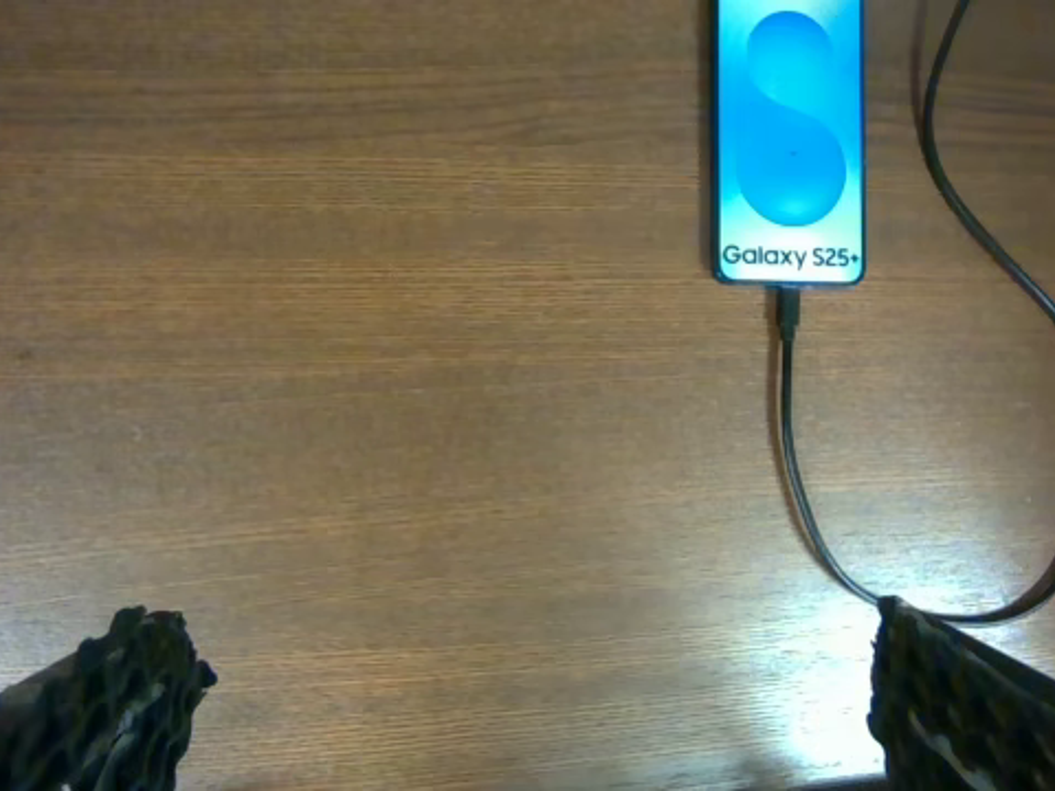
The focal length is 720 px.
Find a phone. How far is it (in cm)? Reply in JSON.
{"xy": [790, 42], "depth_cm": 33.3}
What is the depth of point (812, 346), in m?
0.345
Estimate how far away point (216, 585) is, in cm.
30.0
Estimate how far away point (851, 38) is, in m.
0.337
